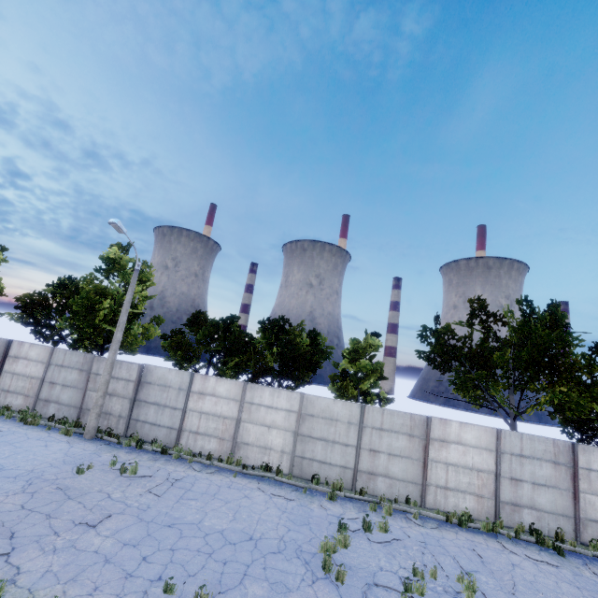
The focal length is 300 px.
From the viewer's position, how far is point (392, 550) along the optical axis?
362 inches

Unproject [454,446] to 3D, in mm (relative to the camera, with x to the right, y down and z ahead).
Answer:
(6809, 6441, 13086)

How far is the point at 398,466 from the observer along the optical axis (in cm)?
1316

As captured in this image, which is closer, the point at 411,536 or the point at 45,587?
the point at 45,587

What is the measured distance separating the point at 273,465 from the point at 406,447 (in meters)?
6.15

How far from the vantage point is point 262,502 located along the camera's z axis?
429 inches

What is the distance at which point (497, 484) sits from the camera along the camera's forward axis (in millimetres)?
12500

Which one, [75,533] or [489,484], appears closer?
[75,533]

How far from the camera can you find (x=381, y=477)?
43.2 feet

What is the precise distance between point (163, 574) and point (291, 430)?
26.0ft

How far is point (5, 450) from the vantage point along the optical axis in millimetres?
11594

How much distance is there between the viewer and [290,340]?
64.5 feet

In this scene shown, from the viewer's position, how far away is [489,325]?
1898 cm

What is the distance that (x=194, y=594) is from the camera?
6.35 metres

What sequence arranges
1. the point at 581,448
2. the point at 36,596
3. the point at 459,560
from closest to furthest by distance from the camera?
the point at 36,596
the point at 459,560
the point at 581,448

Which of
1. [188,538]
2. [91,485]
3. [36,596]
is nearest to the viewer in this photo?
[36,596]

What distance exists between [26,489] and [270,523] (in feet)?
25.0

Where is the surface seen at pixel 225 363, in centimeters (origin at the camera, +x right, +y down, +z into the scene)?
(-479, 424, 1952)

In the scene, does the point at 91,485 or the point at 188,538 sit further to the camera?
the point at 91,485

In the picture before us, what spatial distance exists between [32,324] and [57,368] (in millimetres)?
6958

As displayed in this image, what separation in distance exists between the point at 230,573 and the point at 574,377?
14.4 metres

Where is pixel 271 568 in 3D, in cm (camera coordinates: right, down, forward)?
(-69, 679, 754)

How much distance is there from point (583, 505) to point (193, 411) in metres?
17.2
